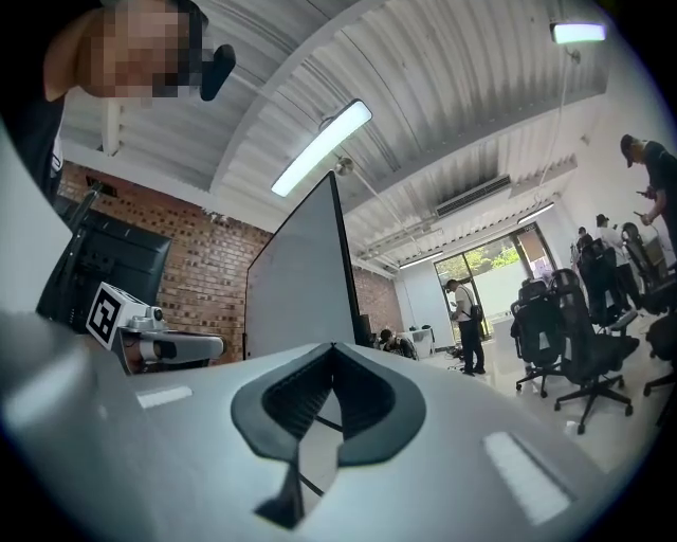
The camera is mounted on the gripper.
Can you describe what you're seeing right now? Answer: I see a bright room with a corrugated white ceiling, a brick wall, black office chairs and several people, with my dark gripper fingers over a pale surface in front and a person with a blurred-out face leaning in at the upper left.
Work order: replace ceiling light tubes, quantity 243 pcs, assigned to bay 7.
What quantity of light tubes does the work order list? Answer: 243 pcs
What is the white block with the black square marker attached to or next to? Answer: It's next to a white and grey device, in front of a black screen-like panel.
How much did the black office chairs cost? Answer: I can't tell from the image.
Would you say the point at (209, 307) lies more than 0.7 metres from where the camera is? Answer: Yes
